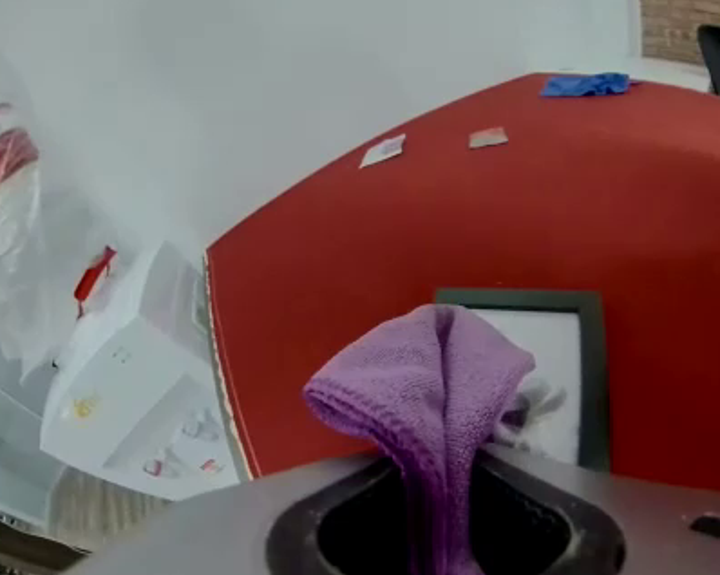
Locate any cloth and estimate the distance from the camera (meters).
(431, 387), 0.094 m
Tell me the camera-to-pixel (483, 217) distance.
approx. 0.251 m
